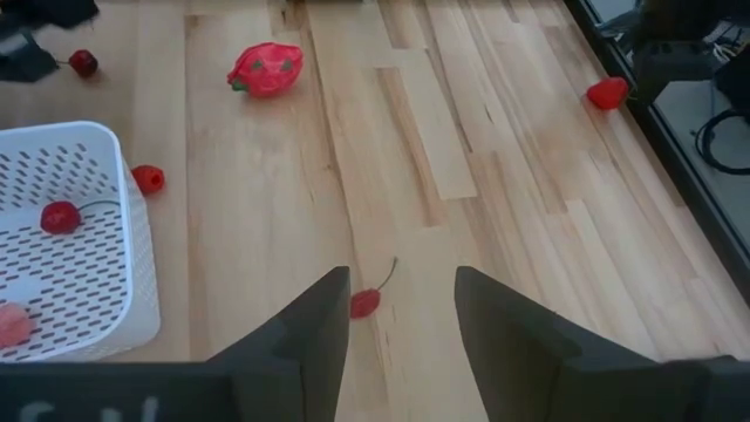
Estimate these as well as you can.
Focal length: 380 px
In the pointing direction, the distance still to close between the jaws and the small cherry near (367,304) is 0.171 metres.
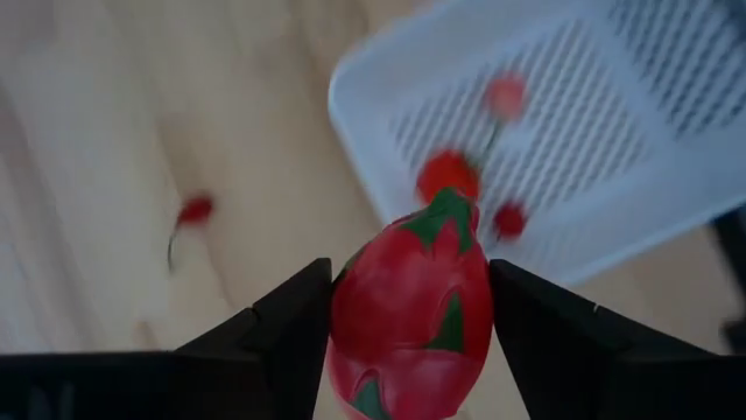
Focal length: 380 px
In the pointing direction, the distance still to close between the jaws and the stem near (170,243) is 0.177 metres.
